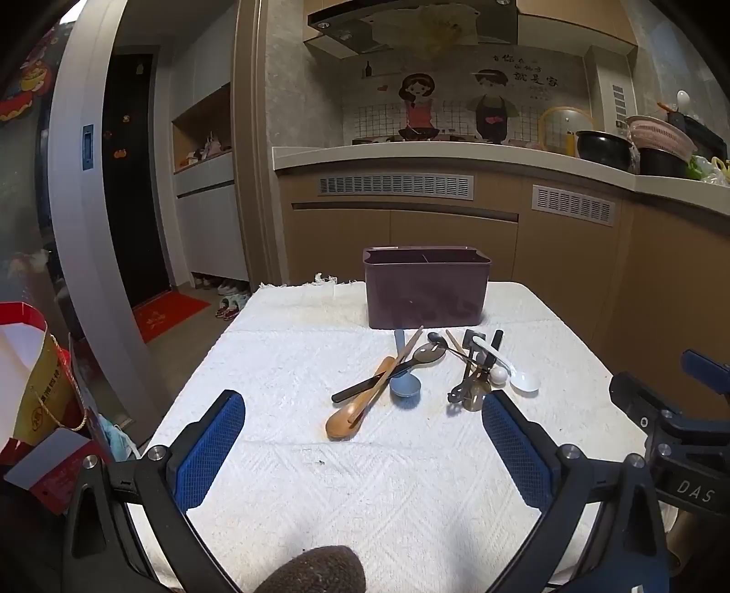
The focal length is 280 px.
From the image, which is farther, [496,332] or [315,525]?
[496,332]

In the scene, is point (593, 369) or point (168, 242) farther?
point (168, 242)

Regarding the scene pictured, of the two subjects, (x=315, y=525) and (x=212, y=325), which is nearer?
(x=315, y=525)

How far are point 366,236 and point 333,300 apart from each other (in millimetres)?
571

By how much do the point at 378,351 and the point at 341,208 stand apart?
78.4 cm

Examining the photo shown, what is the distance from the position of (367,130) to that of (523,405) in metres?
1.569

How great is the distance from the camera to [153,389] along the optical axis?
76.7 centimetres

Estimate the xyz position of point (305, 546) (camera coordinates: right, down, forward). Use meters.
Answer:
(-0.043, 0.175, 0.150)

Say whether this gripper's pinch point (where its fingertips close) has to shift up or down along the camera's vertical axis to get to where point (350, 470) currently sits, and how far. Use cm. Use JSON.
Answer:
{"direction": "down", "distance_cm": 10.4}

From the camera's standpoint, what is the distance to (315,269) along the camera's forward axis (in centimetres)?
120.6

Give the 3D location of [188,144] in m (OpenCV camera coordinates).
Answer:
(-1.398, -1.322, 1.633)

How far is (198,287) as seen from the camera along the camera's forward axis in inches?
79.88

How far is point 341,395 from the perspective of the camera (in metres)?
0.288

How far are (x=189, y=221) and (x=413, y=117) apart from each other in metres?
1.704

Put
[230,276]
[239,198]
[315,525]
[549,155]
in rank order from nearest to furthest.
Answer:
1. [315,525]
2. [549,155]
3. [239,198]
4. [230,276]

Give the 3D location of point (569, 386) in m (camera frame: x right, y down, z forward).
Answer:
(0.261, 0.096, 0.277)

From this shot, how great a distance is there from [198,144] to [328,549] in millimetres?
2528

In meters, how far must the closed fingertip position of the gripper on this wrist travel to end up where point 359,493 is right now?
0.132

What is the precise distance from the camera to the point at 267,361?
0.359m

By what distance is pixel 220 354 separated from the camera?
37.5 centimetres

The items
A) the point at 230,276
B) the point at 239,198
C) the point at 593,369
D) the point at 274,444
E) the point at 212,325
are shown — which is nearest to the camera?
the point at 274,444

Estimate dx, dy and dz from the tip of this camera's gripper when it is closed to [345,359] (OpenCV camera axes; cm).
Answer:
(-2.4, 3.0, 23.1)

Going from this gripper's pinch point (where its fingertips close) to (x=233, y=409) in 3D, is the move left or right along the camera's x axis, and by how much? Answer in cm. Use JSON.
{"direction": "left", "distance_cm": 4.9}

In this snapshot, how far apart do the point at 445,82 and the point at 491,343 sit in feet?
4.612

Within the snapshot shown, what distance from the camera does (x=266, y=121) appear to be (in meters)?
0.914

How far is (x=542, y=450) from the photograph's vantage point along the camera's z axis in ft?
0.204

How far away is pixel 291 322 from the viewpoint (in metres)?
0.450
